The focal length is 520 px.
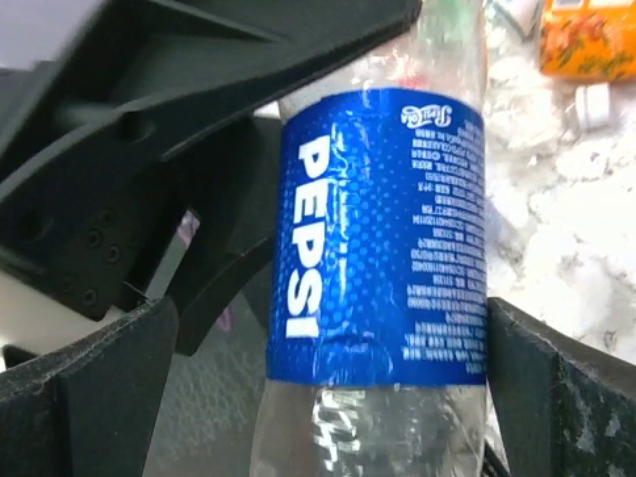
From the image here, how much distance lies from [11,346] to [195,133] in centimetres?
7.8

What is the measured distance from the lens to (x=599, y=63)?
343 millimetres

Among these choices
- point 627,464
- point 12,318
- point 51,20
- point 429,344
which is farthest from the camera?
point 51,20

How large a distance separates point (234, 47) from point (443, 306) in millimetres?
86

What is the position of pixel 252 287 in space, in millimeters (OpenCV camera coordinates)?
(-72, 55, 584)

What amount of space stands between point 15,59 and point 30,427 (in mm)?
743

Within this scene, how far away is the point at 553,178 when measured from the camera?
1.288 ft

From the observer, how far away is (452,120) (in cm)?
13.6

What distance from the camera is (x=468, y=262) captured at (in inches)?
5.17

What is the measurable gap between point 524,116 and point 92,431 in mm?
404

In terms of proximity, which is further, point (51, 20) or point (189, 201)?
point (51, 20)

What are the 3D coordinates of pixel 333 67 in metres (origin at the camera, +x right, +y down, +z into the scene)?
(0.004, -0.045, 0.135)

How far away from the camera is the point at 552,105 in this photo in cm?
40.2

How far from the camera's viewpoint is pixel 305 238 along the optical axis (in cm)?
13.6

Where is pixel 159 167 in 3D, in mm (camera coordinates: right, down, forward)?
(-52, -23, 172)

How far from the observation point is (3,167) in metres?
0.120

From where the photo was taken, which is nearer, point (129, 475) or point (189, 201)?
point (129, 475)

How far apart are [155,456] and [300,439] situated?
0.600m

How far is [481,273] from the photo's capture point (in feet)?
0.447

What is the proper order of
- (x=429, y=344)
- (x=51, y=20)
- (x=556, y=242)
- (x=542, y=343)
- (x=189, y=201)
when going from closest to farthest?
(x=542, y=343)
(x=429, y=344)
(x=189, y=201)
(x=556, y=242)
(x=51, y=20)

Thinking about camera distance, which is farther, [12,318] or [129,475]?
[12,318]

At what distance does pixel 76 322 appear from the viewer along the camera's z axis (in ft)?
0.525
